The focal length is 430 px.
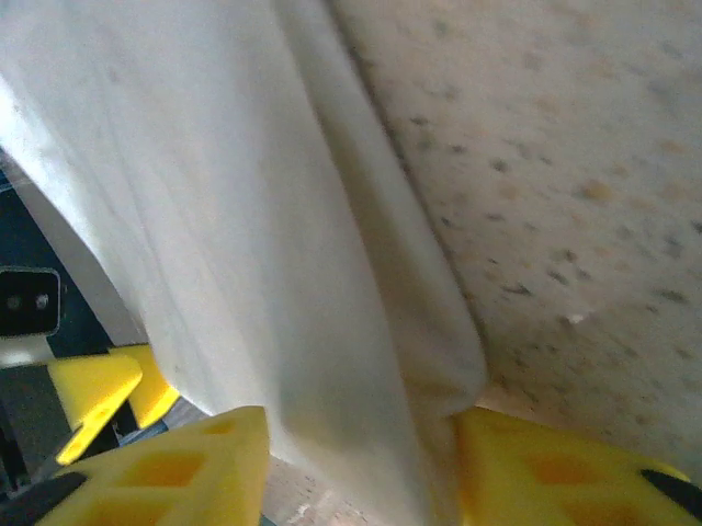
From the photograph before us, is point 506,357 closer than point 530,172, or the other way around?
point 530,172

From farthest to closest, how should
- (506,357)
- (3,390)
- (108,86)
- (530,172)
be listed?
1. (3,390)
2. (108,86)
3. (506,357)
4. (530,172)

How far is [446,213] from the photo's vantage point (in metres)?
0.077

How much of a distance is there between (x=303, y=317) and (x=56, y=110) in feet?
0.507

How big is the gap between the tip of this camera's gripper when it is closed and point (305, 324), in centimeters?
2.5

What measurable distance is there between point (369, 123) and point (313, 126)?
0.011 metres

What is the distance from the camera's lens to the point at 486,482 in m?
0.073

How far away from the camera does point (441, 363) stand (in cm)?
8.5

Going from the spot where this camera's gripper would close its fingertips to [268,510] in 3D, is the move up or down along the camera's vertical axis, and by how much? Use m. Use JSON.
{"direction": "down", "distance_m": 0.184}

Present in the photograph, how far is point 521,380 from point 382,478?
0.036 meters

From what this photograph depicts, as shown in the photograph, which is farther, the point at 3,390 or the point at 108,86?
the point at 3,390

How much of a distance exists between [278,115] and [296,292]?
0.037 m

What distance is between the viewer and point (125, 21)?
107 mm

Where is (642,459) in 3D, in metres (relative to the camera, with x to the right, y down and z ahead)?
(0.045, 0.030, 0.066)

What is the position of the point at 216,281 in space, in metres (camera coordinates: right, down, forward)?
(-0.040, 0.004, 0.127)

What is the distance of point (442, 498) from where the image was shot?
0.280ft

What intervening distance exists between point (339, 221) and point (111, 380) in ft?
0.635

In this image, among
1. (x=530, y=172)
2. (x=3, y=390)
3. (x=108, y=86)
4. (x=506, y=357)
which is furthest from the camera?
(x=3, y=390)

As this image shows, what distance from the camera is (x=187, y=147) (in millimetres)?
110

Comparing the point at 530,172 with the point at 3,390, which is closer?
the point at 530,172

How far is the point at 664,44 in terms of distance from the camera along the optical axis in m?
0.045

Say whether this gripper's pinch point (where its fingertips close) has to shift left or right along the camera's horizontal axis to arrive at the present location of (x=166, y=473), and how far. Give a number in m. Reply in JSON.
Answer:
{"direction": "left", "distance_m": 0.033}

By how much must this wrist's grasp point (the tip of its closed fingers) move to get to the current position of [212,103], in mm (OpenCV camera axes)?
(-32, -71, 1)

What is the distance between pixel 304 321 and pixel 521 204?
53mm

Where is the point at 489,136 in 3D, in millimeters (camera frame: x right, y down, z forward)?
(21, -20, 64)

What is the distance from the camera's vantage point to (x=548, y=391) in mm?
80

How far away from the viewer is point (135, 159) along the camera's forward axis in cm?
13.9
